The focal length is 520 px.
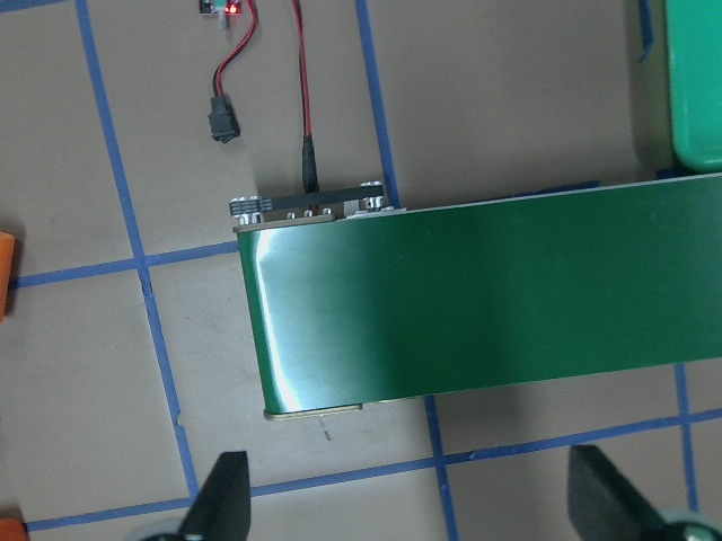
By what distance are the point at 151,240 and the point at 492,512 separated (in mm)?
421

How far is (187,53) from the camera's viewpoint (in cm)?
46.2

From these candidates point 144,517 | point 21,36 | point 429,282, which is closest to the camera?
point 429,282

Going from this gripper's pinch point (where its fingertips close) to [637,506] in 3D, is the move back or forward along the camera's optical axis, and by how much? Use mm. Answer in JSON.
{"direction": "back", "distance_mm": 48}

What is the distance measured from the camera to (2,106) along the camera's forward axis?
0.47 metres

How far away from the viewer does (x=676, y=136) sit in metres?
0.45

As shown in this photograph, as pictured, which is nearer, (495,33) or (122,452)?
(495,33)

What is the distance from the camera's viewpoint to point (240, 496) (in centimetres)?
13.7

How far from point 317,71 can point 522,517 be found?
1.543ft

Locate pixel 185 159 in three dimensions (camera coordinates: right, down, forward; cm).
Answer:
(-16.1, -10.2, 47.3)

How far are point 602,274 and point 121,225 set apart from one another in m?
0.42

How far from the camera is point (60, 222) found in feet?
1.58

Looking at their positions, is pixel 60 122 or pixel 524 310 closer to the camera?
pixel 524 310

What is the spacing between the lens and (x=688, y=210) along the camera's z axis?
1.342 ft

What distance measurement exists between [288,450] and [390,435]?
3.97 inches

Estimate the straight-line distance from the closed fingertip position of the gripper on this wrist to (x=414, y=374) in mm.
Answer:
263

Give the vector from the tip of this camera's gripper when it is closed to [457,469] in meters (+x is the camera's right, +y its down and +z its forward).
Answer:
(0.079, 0.136, 0.352)

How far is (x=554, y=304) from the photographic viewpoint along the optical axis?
415 millimetres

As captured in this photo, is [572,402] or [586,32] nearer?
[586,32]

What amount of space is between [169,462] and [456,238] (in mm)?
352

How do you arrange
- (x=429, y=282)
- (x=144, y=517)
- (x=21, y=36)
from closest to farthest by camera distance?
1. (x=429, y=282)
2. (x=21, y=36)
3. (x=144, y=517)

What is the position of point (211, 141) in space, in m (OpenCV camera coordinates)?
(-0.137, -0.118, 0.471)

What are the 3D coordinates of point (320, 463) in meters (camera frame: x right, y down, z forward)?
(-0.042, 0.187, 0.511)

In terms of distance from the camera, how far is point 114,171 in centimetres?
47.5

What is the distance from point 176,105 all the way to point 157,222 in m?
0.11

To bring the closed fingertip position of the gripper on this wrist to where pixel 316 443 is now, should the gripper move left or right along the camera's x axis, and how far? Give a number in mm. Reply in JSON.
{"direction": "left", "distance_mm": 59}

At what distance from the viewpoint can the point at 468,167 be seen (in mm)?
475
